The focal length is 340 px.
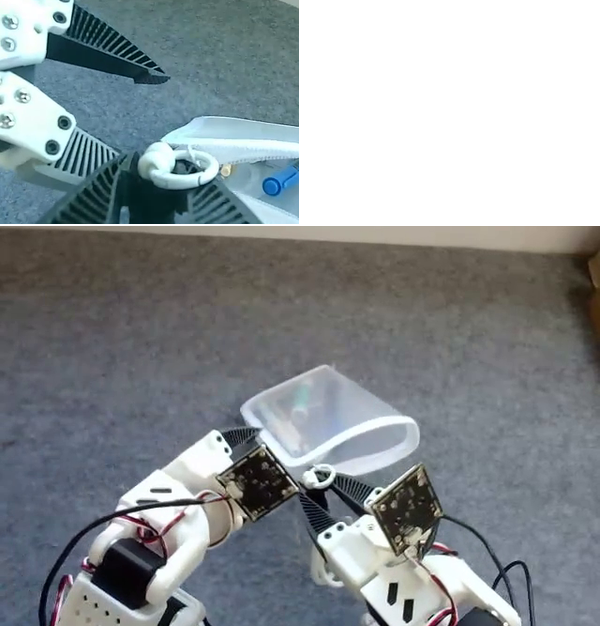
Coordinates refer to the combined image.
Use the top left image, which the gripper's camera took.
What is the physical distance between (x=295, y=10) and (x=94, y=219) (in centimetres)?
50.3

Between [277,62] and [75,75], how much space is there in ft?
0.818

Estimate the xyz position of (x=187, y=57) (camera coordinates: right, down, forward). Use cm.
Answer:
(4.8, -7.0, 42.4)

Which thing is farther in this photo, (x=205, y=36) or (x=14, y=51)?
(x=205, y=36)

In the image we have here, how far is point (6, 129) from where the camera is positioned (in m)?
0.121

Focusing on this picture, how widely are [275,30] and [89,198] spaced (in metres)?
0.436

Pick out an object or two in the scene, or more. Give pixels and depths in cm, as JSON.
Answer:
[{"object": "blue pen", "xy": [283, 179], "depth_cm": 28.8}]

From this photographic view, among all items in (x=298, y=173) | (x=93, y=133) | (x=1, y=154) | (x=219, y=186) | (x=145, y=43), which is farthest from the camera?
(x=145, y=43)

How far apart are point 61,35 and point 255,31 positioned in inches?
14.41

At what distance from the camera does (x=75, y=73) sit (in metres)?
0.407

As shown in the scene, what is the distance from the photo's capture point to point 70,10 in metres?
0.155

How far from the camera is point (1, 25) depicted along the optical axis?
0.391 ft

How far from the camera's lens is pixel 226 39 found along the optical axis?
45.1 centimetres

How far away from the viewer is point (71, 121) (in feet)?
0.467

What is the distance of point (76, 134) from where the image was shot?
0.482 feet

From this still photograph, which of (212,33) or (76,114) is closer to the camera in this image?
(76,114)

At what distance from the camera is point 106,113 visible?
0.362 meters

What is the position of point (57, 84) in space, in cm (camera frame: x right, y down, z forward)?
(-10.5, -3.2, 39.6)
